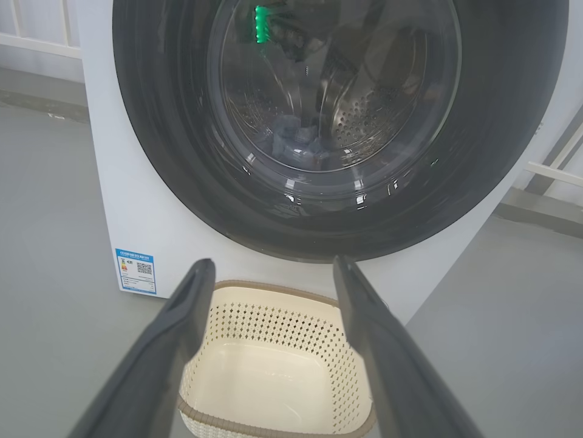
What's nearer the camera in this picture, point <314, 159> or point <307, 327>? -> point <314, 159>
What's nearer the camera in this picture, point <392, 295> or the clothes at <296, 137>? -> the clothes at <296, 137>
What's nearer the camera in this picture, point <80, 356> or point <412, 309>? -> point <80, 356>
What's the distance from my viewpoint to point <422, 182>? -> ~38 cm
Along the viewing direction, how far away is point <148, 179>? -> ~40 cm
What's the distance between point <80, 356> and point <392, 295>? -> ~52 cm
